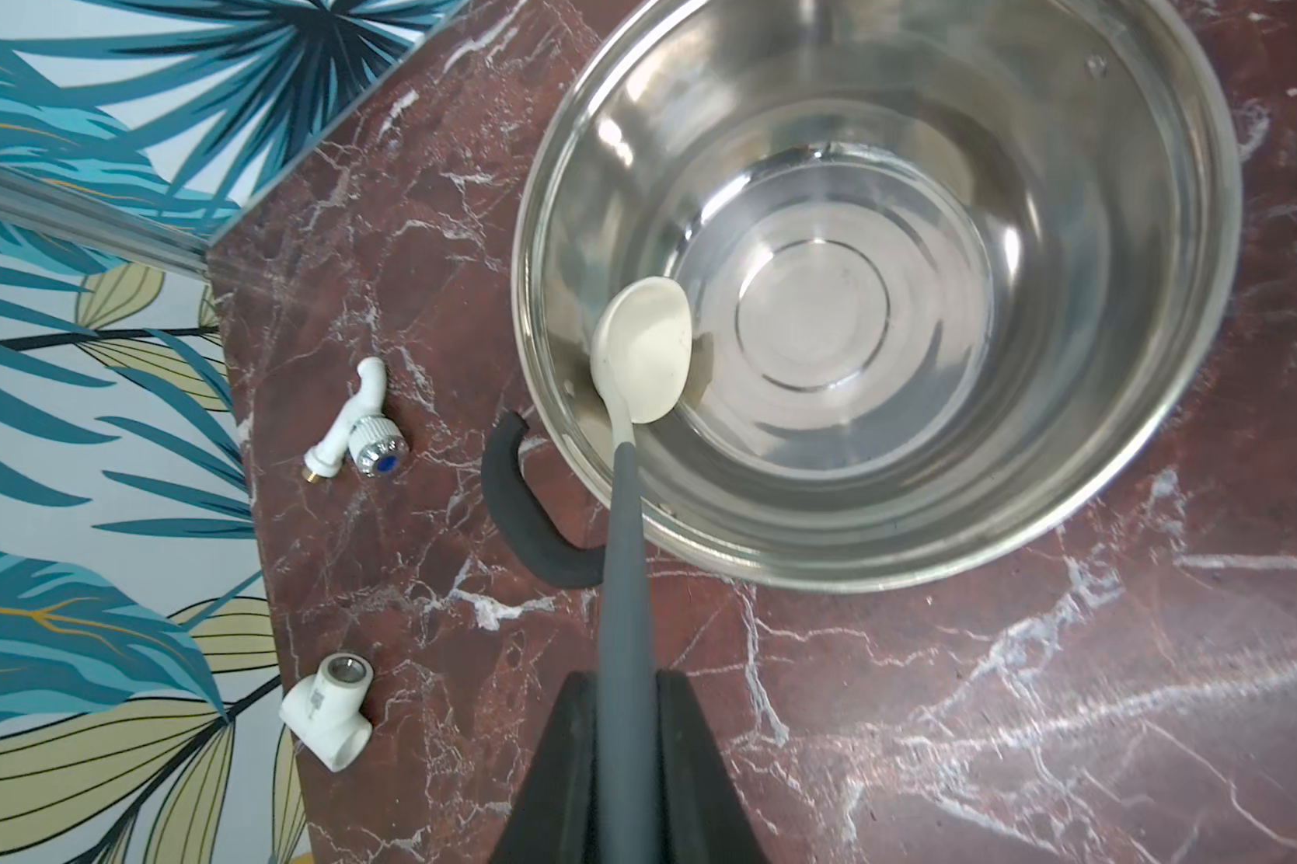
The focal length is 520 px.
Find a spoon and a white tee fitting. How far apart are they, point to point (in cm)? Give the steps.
Spoon: pixel (646, 353), depth ~ 29.9 cm
White tee fitting: pixel (325, 711), depth ~ 37.7 cm
Gap across the image ~ 32.8 cm
Depth gap = 37.7 - 29.9 = 7.8 cm
Straight-line distance = sqrt(gap across the image**2 + depth gap**2) = sqrt(32.8**2 + 7.8**2) = 33.7 cm
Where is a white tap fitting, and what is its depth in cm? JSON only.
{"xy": [350, 416], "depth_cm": 41.6}
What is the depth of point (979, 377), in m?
0.274
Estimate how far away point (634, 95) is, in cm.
26.1
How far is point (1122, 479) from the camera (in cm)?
25.0
